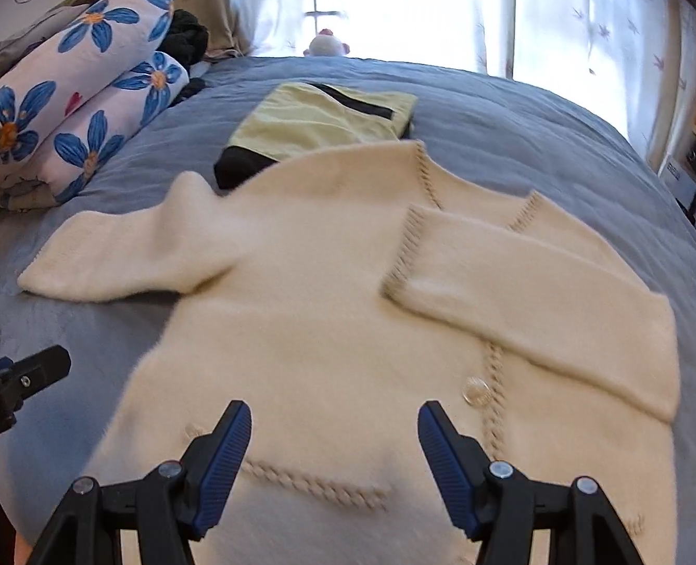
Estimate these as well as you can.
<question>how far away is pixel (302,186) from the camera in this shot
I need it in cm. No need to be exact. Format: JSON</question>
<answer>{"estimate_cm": 39}</answer>
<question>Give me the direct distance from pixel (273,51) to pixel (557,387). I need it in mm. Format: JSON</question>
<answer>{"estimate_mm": 1490}</answer>
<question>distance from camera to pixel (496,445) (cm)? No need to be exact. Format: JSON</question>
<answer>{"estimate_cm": 19}</answer>
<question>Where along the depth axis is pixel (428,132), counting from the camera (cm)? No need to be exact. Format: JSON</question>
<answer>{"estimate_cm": 54}</answer>
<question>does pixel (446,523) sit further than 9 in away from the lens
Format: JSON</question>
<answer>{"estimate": false}</answer>
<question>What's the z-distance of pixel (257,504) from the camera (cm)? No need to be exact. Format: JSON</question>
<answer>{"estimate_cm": 16}</answer>
